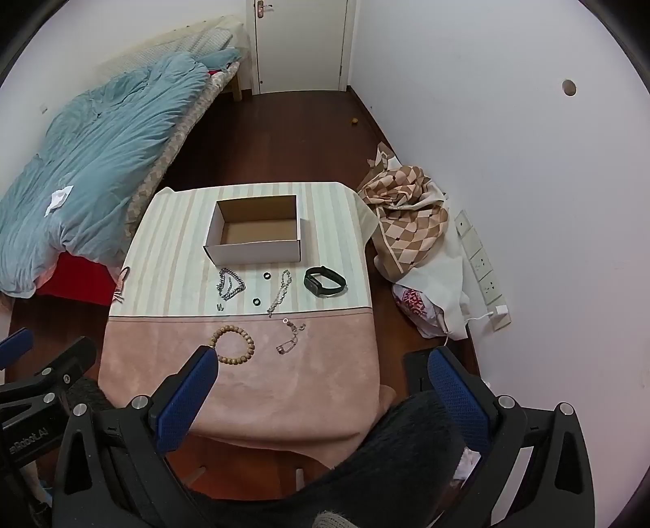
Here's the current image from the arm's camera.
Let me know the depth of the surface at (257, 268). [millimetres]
486
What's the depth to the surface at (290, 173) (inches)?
51.1
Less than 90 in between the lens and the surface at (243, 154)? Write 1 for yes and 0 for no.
1
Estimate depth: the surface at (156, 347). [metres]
0.391
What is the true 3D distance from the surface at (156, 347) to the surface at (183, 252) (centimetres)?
21.6
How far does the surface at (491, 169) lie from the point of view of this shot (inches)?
23.8
